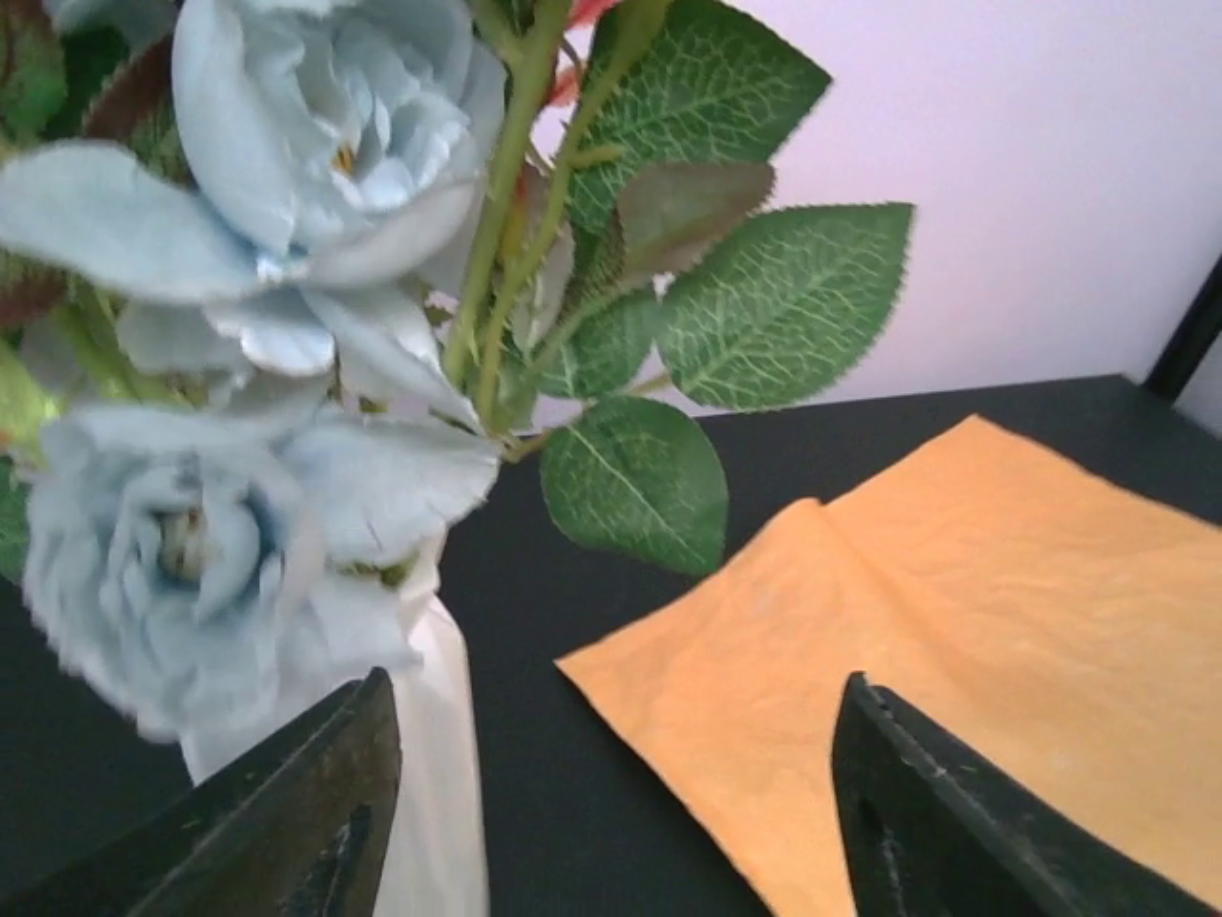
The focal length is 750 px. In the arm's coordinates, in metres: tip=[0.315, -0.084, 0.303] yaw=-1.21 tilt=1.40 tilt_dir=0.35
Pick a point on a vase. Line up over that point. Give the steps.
Vase: pixel (436, 765)
Going straight down, the gripper lands: below the image
Gap right in the image ≈ -0.045 m
Gap up in the image ≈ 0.073 m
Image right, in the arm's axes = (cos(yaw), sin(yaw)) = (cos(-1.21), sin(-1.21)) = (0.353, -0.936)
Image up, in the arm's axes = (-sin(yaw), cos(yaw)) = (0.936, 0.353)
Move = gap right × image right + gap up × image up = -0.045 × (0.353, -0.936) + 0.073 × (0.936, 0.353) = (0.052, 0.068) m
New position = tip + move = (0.315, -0.084) + (0.052, 0.068) = (0.367, -0.016) m
Distance to move = √(0.052² + 0.068²) = 0.086 m
Lined up before the move (within 0.02 m)? 0.086 ≥ 0.02, so no
